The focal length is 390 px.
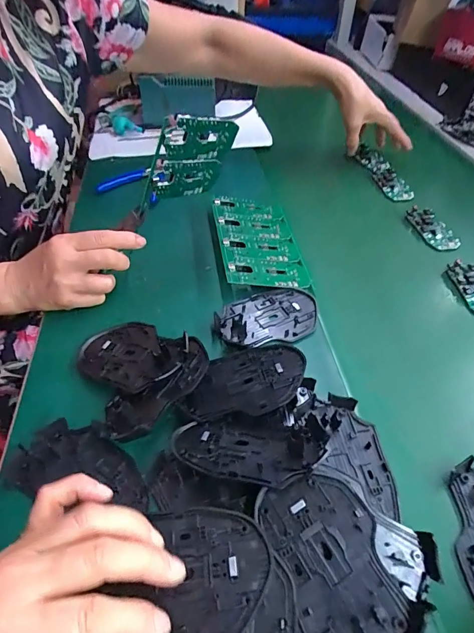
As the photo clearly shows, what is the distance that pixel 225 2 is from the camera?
0.802 m

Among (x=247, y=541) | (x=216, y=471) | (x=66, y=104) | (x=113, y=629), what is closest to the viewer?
(x=113, y=629)

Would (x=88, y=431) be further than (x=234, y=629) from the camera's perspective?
Yes

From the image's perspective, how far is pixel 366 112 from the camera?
2.040ft

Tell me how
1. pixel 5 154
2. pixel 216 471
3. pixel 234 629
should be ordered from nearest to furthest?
pixel 234 629 → pixel 216 471 → pixel 5 154

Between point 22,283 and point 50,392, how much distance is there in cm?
14.2

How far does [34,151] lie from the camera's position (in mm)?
453

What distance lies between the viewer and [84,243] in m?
0.401

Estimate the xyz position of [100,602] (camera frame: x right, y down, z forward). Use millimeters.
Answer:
(-67, 141, 191)

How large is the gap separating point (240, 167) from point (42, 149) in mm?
348

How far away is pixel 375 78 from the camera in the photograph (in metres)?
1.069

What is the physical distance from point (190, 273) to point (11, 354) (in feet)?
1.087

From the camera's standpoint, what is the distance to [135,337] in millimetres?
391

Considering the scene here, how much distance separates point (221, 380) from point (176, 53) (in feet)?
1.719

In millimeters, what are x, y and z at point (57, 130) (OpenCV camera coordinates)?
(-218, -226, 470)

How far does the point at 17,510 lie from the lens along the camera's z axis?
0.289 m

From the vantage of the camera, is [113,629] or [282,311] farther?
[282,311]

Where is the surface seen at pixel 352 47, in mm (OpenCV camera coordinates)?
(365, -846, 1217)

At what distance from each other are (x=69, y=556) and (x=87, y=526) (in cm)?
1.5

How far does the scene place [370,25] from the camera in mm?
1124

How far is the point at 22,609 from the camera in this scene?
0.177 metres

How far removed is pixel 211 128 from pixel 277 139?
0.379 meters

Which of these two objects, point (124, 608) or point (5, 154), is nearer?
point (124, 608)
